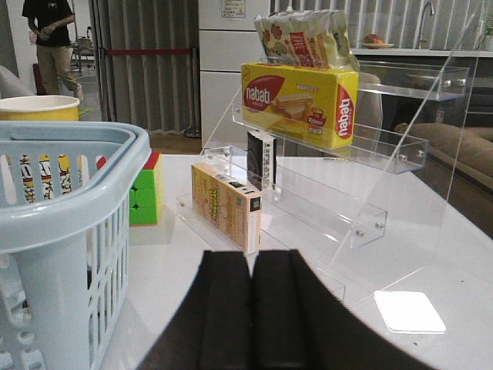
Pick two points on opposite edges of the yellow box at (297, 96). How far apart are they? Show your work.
Physical span ~ 9.3 cm
Edges: (294, 139), (300, 67)
Span in pixels = sqrt((300 - 294)**2 + (139 - 67)**2) = 72 px
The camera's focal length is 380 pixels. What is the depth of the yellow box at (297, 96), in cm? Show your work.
Depth = focal length * physical span / span in pixels = 380 * 9.3 / 72 = 49.1 cm
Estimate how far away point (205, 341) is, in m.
0.08
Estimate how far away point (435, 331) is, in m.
0.38
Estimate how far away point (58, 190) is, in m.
0.40
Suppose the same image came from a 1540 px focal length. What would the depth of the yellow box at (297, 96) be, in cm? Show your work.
Depth = focal length * physical span / span in pixels = 1540 * 9.3 / 72 = 198.9 cm
